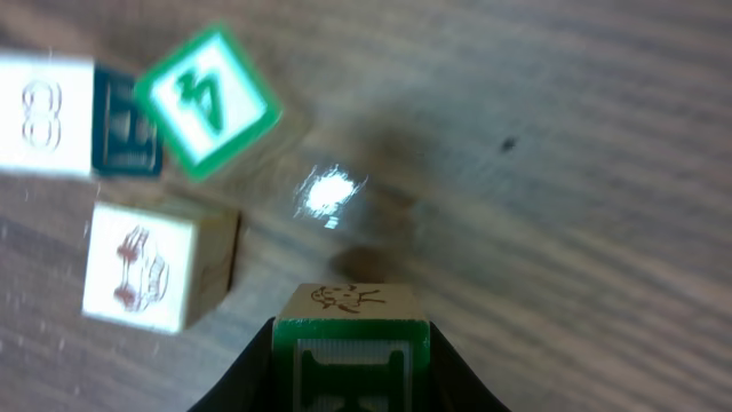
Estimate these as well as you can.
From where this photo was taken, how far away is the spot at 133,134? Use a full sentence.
The depth of the spot at 133,134 is 4.3 inches.
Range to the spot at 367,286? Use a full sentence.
Judging by eye, the spot at 367,286 is 4.0 inches from the camera.
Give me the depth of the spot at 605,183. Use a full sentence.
The distance from the camera to the spot at 605,183 is 4.6 inches.
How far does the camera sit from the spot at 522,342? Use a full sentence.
The image puts the spot at 522,342 at a depth of 4.8 inches.
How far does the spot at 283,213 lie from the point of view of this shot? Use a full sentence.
The range from the camera to the spot at 283,213 is 4.9 inches.
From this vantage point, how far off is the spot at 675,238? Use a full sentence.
The camera's distance to the spot at 675,238 comes out to 4.6 inches.
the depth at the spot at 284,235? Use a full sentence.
Measured from the camera, the spot at 284,235 is 4.9 inches away.
